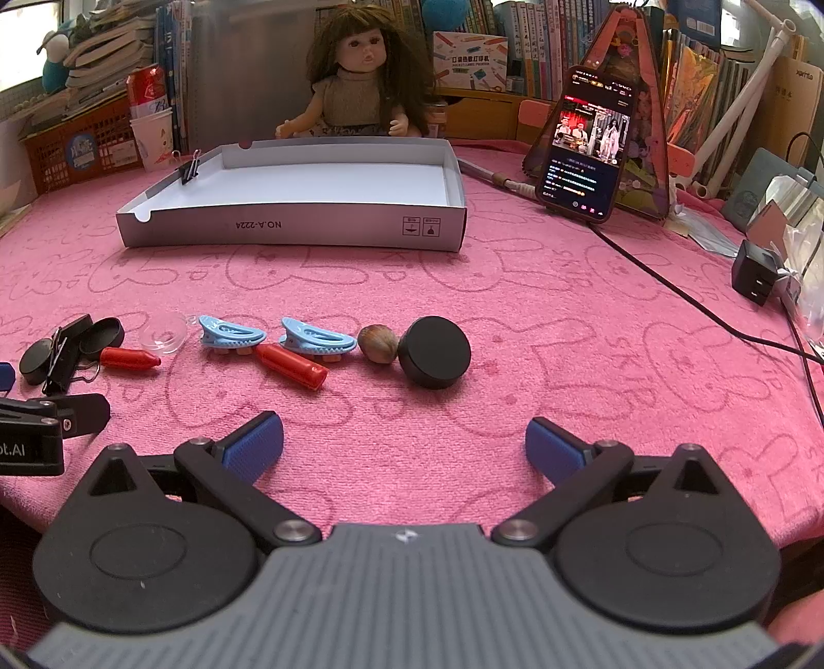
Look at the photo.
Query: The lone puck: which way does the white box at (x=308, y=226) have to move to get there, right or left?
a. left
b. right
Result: b.
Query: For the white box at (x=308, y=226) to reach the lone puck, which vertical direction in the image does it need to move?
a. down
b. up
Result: a.
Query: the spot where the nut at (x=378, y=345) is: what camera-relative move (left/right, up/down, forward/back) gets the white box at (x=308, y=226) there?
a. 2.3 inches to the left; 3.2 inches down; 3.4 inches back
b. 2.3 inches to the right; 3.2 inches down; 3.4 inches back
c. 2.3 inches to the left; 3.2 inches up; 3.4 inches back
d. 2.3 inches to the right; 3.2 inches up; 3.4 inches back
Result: b.
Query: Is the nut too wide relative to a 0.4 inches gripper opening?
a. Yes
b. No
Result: a.
